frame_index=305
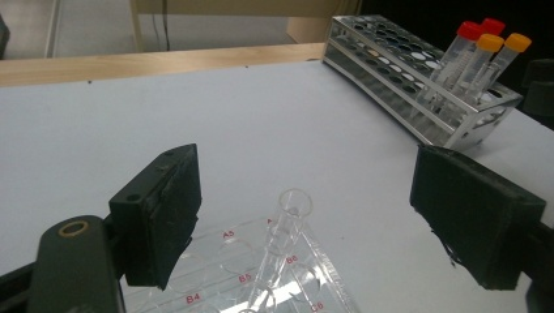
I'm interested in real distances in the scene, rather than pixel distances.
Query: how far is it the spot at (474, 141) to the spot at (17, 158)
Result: approximately 47.7 cm
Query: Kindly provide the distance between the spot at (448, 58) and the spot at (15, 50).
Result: approximately 208.1 cm
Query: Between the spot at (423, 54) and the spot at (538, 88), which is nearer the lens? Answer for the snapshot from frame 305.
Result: the spot at (538, 88)
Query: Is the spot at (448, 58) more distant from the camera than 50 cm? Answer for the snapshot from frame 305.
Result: no
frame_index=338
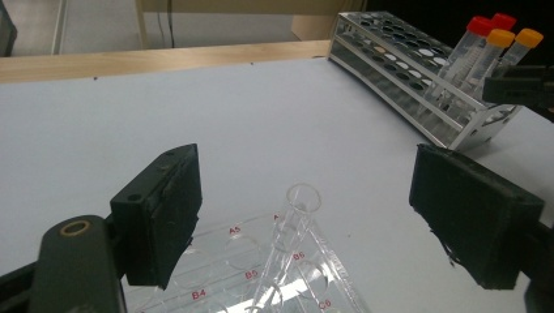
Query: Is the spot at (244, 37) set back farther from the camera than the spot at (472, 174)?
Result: yes
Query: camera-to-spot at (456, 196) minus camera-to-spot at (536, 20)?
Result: approximately -77.1 cm
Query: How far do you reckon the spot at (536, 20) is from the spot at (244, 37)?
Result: approximately 169.4 cm
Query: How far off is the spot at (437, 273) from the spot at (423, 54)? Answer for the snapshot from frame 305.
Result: approximately 27.7 cm
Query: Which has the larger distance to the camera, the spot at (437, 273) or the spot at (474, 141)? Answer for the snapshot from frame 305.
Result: the spot at (474, 141)
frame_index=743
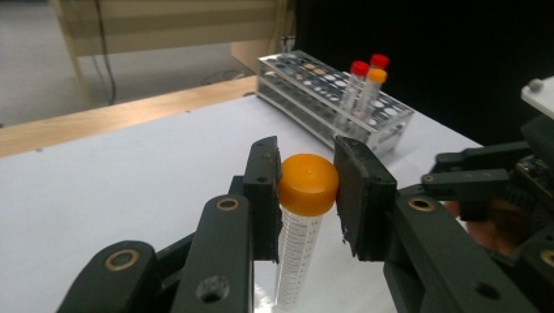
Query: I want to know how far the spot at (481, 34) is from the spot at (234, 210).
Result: approximately 111.0 cm
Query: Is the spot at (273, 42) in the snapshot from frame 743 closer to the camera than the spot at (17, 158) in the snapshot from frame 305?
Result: no
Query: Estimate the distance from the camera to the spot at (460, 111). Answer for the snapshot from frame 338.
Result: approximately 30.5 cm
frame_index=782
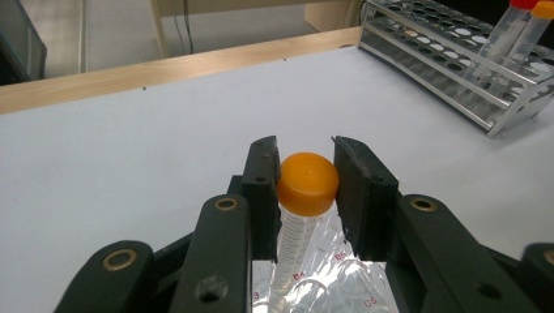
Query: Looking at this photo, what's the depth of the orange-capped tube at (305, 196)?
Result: approximately 8.7 cm
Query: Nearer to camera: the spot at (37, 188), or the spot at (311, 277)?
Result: the spot at (311, 277)
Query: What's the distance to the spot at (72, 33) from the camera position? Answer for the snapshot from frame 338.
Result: approximately 176.7 cm
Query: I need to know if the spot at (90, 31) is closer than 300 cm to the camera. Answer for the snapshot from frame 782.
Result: yes
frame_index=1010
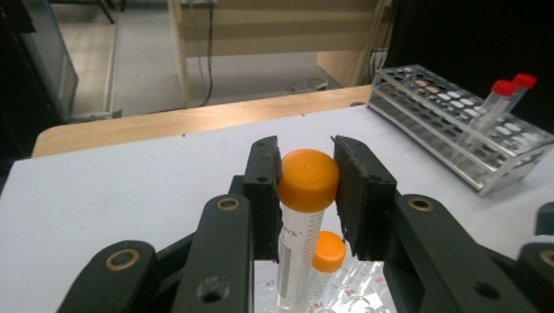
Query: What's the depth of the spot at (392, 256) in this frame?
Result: approximately 7.6 cm
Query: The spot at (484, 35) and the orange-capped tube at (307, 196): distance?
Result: approximately 136.8 cm
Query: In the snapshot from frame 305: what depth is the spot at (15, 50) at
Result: approximately 153.5 cm
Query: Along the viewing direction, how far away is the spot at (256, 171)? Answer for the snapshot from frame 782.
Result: approximately 8.3 cm
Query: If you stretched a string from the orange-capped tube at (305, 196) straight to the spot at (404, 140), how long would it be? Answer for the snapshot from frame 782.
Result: approximately 26.5 cm
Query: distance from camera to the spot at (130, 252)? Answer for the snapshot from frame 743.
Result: approximately 6.0 cm
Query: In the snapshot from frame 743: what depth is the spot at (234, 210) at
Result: approximately 7.0 cm
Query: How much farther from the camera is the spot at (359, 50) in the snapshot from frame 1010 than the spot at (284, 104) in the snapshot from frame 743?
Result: 132.7 cm
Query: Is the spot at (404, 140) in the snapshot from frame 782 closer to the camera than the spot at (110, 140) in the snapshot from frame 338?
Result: no
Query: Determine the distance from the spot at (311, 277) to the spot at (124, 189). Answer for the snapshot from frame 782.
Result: approximately 17.4 cm
